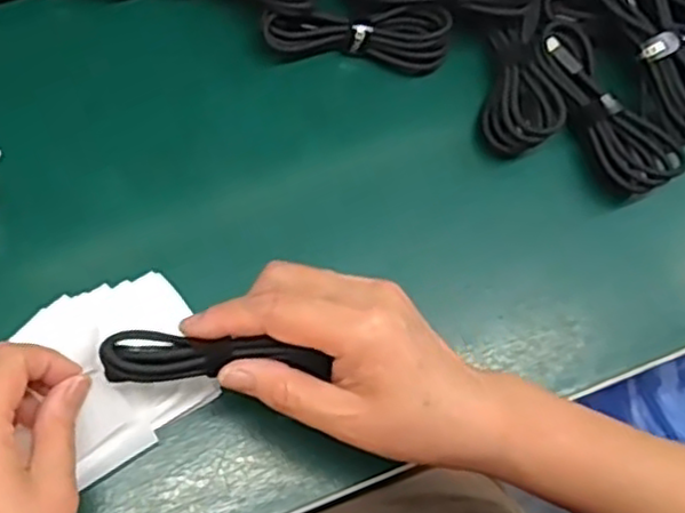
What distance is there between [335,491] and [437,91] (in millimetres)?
246

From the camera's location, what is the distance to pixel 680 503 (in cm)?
36.7

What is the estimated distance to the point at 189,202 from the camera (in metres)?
0.439

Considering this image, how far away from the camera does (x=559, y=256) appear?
1.555 ft

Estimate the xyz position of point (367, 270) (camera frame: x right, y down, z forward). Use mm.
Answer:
(11, 9, 446)

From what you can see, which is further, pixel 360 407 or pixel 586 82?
pixel 586 82

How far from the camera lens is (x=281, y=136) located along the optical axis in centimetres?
46.7

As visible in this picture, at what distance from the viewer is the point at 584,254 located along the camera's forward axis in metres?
0.478

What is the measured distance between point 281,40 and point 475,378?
0.231 meters

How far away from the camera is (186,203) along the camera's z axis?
0.438m

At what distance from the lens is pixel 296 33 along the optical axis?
466 millimetres

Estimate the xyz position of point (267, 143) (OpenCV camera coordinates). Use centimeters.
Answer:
(-4.7, -6.7, 46.2)

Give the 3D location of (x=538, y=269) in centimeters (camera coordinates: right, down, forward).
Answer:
(10.5, 0.8, 46.6)

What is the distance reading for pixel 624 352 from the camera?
1.508 feet

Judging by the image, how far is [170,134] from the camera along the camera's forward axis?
0.451 m

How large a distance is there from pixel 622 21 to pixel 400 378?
283 mm

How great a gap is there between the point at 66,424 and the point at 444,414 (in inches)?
6.44

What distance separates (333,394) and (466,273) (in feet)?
0.489

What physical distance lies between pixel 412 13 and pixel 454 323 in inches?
7.36
